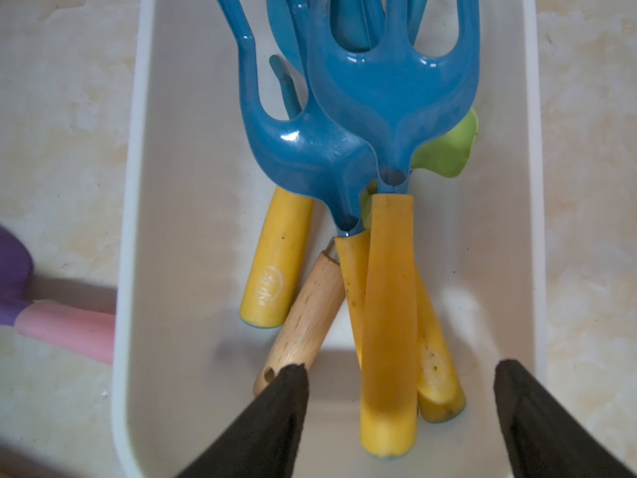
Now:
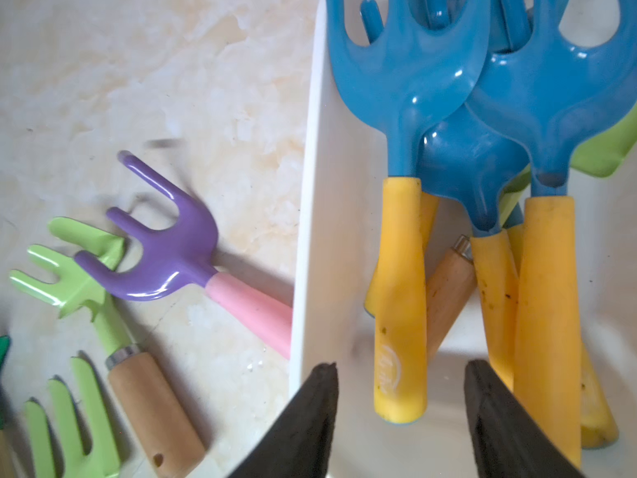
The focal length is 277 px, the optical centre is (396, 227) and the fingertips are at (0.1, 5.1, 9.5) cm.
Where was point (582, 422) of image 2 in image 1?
[432, 400]
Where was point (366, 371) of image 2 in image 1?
[242, 381]
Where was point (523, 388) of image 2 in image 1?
[372, 380]
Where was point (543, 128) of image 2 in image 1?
[392, 130]
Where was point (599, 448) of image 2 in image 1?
[446, 420]
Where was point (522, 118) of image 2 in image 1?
[372, 120]
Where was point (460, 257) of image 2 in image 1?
[329, 260]
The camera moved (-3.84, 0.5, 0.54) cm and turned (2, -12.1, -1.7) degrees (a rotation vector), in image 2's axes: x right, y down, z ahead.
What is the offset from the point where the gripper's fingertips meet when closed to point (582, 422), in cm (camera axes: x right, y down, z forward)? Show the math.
In image 1: (432, 400)
Lens distortion: small
Without the rotation = (432, 400) rotated by (-2, 12.1, 1.7) degrees = (490, 425)
Shift in x = 490 - 582 = -92 px
Pixels from centre = 490 - 396 = 94 px
Depth = (focal length * move right - pixels from centre * move ahead) / shift = (277 * (-3.84) - 94 * 0.54) / (-92) = (-1063.68 - 50.76) / (-92) = -1114.44 / (-92) = 12.1 cm
Right of the camera ≈ 8.1 cm
Down from the camera ≈ 8.0 cm
From the fingertips = (right, down, depth) - fingertips = (8.1, 8.0, 12.1) - (0.1, 5.1, 9.5) = (8.0, 2.9, 2.6) cm
Would closing now pinch that exact spot? no
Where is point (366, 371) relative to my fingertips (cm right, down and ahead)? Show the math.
In image 1: (242, 381)
Lens distortion: small
Without the rotation = (242, 381) rotated by (-2, 12.1, 1.7) degrees = (305, 376)
Shift in x = 305 - 366 = -61 px
Pixels from centre = 305 - 396 = -91 px
Depth = (focal length * move right - pixels from centre * move ahead) / shift = (277 * (-3.84) - (-91) * 0.54) / (-61) = (-1063.68 - (-49.14)) / (-61) = -1014.54 / (-61) = 16.6 cm
Right of the camera ≈ -1.9 cm
Down from the camera ≈ 8.1 cm
From the fingertips = (right, down, depth) - fingertips = (-1.9, 8.1, 16.6) - (0.1, 5.1, 9.5) = (-2.0, 3.0, 7.1) cm
Would closing now pinch that exact spot? no
